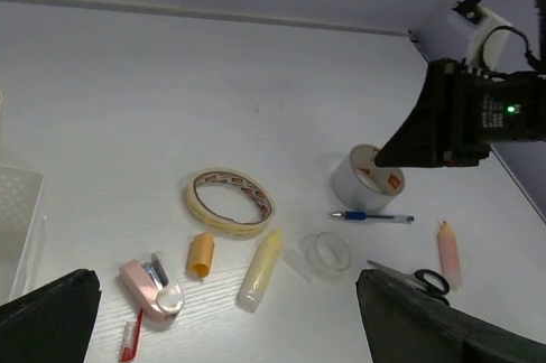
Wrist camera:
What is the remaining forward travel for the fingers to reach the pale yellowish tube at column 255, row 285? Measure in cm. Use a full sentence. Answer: In the pointing direction, the distance still to close between the jaws and the pale yellowish tube at column 255, row 285 is 15.8 cm.
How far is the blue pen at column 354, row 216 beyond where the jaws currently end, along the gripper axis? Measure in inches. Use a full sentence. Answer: The approach depth from the fingertips to the blue pen at column 354, row 216 is about 11.2 in.
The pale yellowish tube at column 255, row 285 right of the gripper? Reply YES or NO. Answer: YES
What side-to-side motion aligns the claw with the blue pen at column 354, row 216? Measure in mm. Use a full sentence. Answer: With respect to the gripper tips, the lateral displacement of the blue pen at column 354, row 216 is 148 mm right.
